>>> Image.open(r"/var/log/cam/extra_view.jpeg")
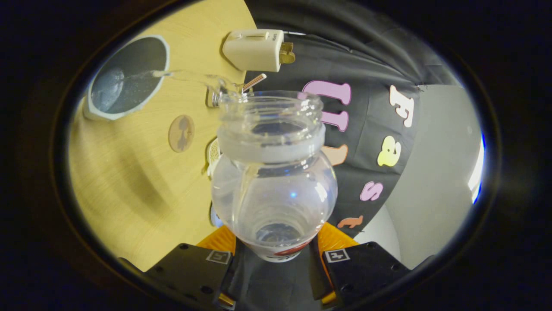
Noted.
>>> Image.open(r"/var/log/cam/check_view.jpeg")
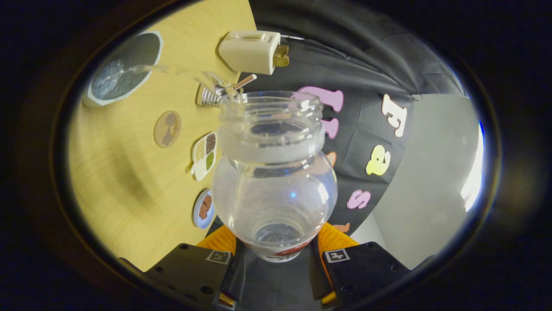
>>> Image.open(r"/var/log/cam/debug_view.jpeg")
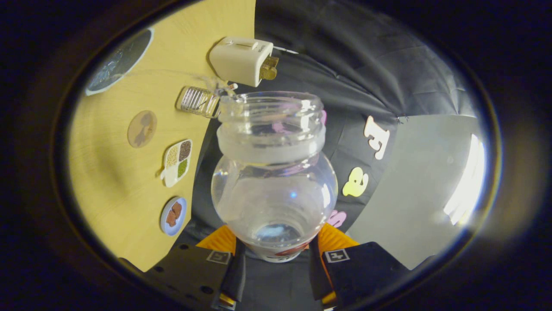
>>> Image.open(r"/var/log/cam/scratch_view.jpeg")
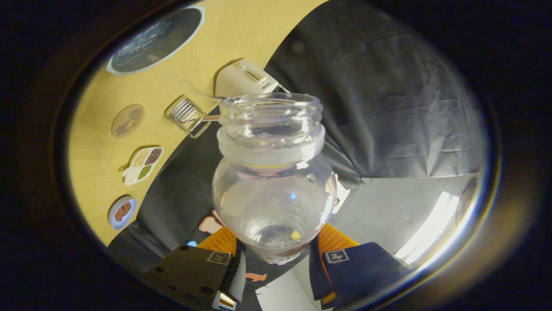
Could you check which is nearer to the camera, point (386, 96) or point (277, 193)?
That's point (277, 193).
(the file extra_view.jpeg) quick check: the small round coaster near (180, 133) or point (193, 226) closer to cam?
Should be the small round coaster near (180, 133).
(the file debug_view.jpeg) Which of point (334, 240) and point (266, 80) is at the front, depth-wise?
Going with point (334, 240).
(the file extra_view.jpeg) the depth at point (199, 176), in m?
The camera is 0.340 m from point (199, 176).
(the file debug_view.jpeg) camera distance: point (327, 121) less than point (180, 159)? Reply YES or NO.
NO
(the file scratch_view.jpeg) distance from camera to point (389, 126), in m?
Around 0.710 m.
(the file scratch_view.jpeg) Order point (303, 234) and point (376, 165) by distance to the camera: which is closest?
Point (303, 234) is nearer the lens.
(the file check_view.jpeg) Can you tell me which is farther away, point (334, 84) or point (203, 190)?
Point (334, 84) lies farther out.
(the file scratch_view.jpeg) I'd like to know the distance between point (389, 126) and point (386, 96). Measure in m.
About 0.251 m apart.
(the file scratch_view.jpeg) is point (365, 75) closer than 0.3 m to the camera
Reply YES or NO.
NO
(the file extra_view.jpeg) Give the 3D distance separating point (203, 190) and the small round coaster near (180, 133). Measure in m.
Straight line: 0.209 m.
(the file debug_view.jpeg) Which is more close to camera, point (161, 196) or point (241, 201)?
Closer: point (241, 201)
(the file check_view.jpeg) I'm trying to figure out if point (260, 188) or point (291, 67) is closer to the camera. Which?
The nearer one is point (260, 188).
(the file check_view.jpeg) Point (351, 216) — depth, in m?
It's 1.007 m away.
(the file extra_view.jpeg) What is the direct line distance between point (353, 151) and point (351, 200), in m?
Close to 0.438 m.
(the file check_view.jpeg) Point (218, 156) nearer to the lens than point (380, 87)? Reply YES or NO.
YES
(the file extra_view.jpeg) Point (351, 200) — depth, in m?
0.939 m, roughly.
